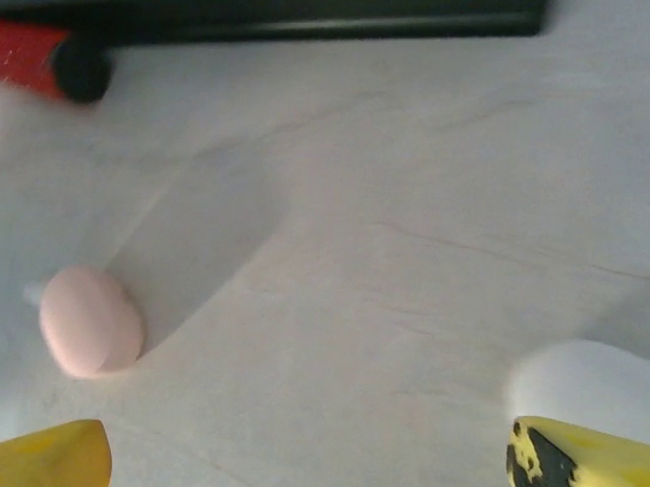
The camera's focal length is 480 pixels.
Prompt: Should the camera swing right or left to bring the red glitter tube toward the centre of the view? Answer in JSON.
Response: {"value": "left"}

Prompt: With scissors working down from the picture's top, which of the pale pink earbud at x=92, y=324 or the red glitter tube do they reach first? Answer in JSON.
Response: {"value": "the red glitter tube"}

Prompt: If the red glitter tube were removed, would the number of items to the right of the gripper, from the camera's view, go down? Answer in JSON.
Response: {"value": "no"}

Prompt: If the image is covered over from the top downward, is the red glitter tube hidden before the pale pink earbud at x=92, y=324? Answer in JSON.
Response: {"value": "yes"}

